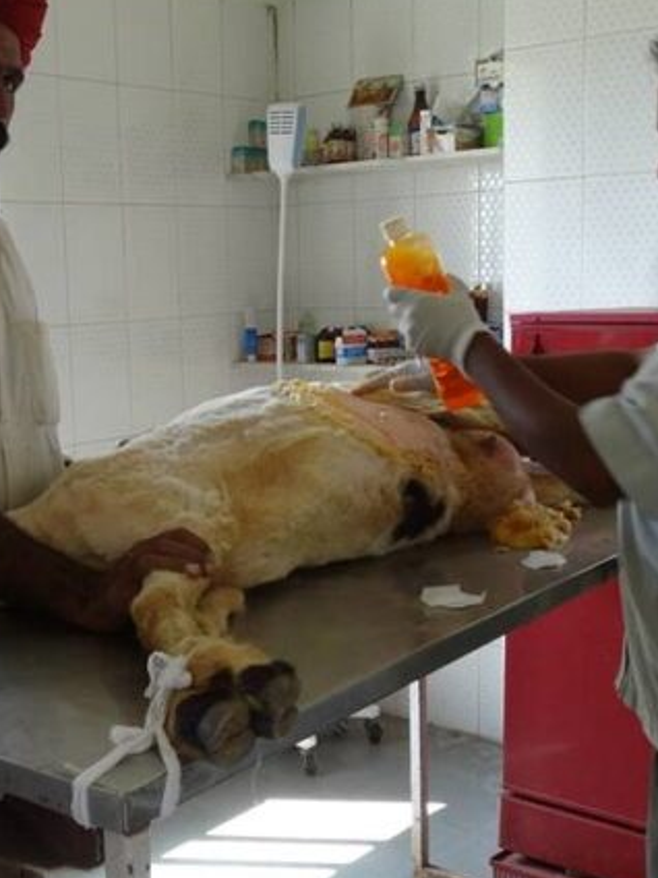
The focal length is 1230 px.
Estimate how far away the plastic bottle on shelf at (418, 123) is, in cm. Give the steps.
Endpoints: (417, 84), (421, 155)
Physical span ≈ 18.6 cm
Apparent span = √((421 − 417)² + (155 − 84)²) = 71 px
Distance = focal length × physical span ÷ apparent span = 1230 × 18.6 ÷ 71 = 322.2 cm
